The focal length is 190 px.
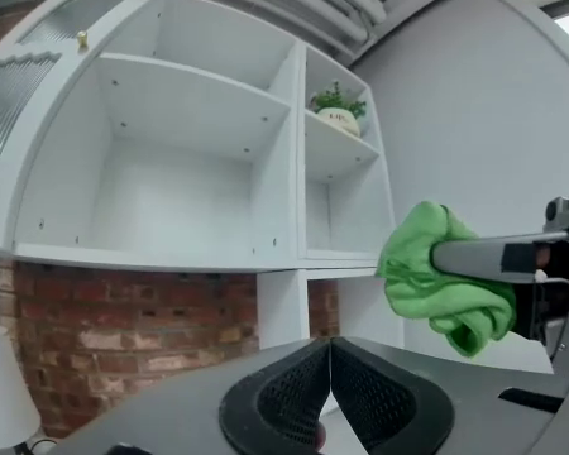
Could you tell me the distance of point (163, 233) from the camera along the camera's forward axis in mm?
434

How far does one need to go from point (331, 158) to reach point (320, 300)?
47.6cm

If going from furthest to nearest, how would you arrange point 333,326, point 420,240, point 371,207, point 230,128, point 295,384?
point 333,326 → point 371,207 → point 230,128 → point 420,240 → point 295,384

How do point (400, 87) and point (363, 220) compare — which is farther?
point (400, 87)

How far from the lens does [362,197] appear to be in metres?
0.540

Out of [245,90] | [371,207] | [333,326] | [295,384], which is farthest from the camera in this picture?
[333,326]

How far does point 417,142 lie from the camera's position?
2.300 ft

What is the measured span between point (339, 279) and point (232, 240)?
351 millimetres

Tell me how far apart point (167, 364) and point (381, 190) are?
73.4cm

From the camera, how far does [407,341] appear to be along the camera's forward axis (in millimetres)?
587

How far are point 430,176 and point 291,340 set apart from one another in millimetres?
803

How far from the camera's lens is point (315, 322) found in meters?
0.608

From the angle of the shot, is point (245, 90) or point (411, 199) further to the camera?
point (411, 199)

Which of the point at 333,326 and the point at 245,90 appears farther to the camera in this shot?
the point at 333,326

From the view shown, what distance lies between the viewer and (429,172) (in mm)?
647

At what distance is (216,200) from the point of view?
508 millimetres

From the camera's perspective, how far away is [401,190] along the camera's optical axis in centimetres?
76.1

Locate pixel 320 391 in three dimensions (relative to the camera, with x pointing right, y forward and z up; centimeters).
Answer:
(1.6, 8.2, -8.9)

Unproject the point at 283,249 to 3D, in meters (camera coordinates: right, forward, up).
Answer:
(-0.002, 0.318, -0.037)

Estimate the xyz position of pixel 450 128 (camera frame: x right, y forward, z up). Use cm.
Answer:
(66.1, 56.5, 43.9)

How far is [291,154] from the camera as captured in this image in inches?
13.43

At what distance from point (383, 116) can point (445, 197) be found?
1.918ft

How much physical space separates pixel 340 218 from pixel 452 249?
51.2 cm
